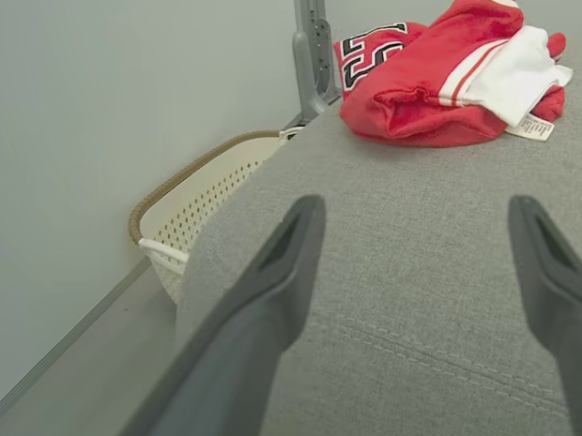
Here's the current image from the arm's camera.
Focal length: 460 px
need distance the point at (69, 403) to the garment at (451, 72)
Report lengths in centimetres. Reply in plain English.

Best guess: 57.3 cm.

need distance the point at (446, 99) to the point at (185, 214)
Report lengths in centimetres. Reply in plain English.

Best guess: 47.2 cm.

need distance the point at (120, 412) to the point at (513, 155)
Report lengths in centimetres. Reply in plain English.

Best guess: 60.5 cm.

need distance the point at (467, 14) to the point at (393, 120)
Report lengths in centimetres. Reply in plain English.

Best guess: 15.8 cm.

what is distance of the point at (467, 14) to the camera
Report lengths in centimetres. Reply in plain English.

Depth: 37.6 cm.

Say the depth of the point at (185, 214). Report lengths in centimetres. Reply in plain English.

Roughly 70.5 cm from the viewpoint.

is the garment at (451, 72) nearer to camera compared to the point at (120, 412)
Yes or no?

Yes.

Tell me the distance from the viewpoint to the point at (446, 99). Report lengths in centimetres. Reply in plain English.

Around 31.7 cm.

